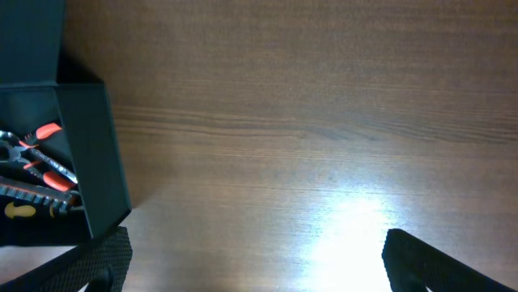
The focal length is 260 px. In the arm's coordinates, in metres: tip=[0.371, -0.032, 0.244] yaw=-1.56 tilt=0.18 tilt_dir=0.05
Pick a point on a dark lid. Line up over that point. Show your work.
Dark lid: pixel (31, 17)
Where the gripper would land: (259, 123)
Error right in the image ≈ -0.232 m
Error up in the image ≈ 0.115 m
Image right, in the arm's axes = (cos(yaw), sin(yaw)) = (cos(-1.56), sin(-1.56)) = (0.011, -1.000)
Image up, in the arm's axes = (-sin(yaw), cos(yaw)) = (1.000, 0.011)
Move = error right * image right + error up * image up = -0.232 * (0.011, -1.000) + 0.115 * (1.000, 0.011) = (0.112, 0.233) m
Target = tip + move = (0.371, -0.032) + (0.112, 0.233) = (0.483, 0.201) m
Length of the move = sqrt(0.112^2 + 0.233^2) = 0.259 m
Lined up already (within 0.02 m)? 0.259 >= 0.02, so no
